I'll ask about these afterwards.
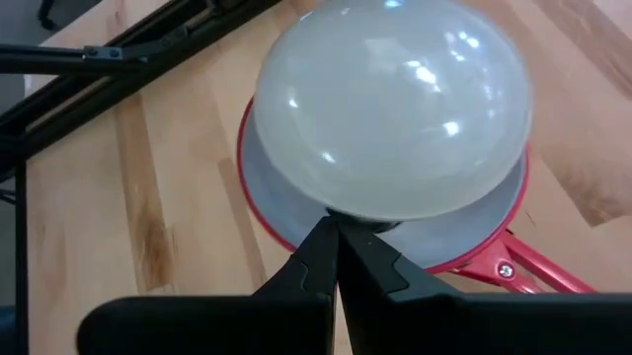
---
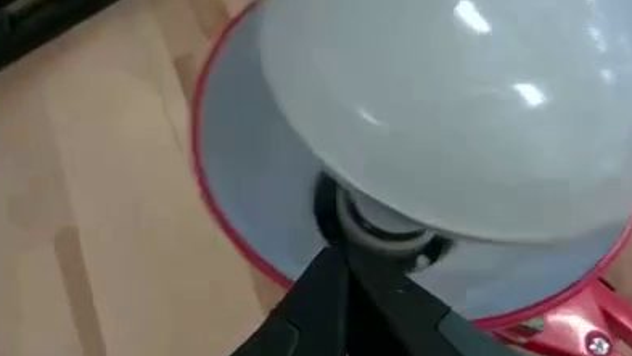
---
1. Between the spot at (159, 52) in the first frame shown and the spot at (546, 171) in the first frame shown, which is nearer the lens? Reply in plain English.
Looks like the spot at (546, 171) in the first frame shown.
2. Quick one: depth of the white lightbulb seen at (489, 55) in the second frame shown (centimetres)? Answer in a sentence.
It's about 10 cm away.
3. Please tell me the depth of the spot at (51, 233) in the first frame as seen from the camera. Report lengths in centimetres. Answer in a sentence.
I'd estimate 38 cm.
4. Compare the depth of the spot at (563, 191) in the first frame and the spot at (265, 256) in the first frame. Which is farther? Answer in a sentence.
That's the spot at (265, 256) in the first frame.
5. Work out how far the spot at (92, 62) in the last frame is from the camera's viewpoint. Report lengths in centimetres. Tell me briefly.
Close to 36 cm.
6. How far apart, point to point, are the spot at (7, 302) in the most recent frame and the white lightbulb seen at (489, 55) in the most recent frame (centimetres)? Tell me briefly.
Somewhere around 32 cm.
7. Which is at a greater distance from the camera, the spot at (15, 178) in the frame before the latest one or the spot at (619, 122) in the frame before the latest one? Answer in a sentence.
The spot at (15, 178) in the frame before the latest one is further.
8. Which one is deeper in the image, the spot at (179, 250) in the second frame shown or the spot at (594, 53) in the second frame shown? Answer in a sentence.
The spot at (179, 250) in the second frame shown, it's more distant.
